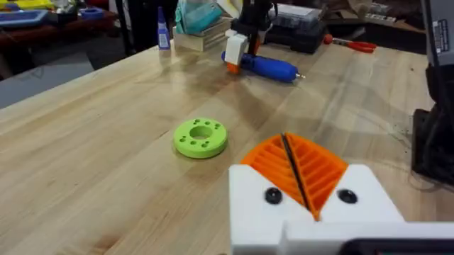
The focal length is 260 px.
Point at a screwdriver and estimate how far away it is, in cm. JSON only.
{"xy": [274, 69], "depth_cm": 60.9}
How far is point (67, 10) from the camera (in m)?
1.310
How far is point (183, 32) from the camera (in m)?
0.722
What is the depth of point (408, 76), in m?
0.678
